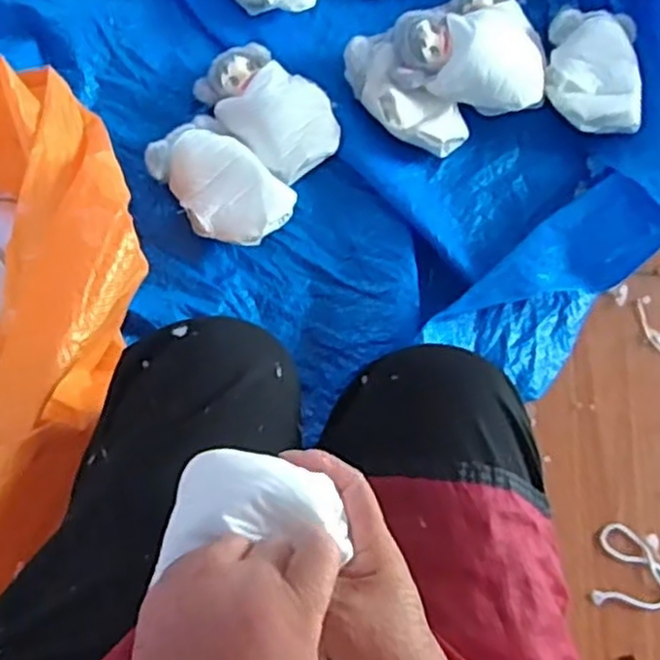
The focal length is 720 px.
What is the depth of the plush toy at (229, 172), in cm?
89.2
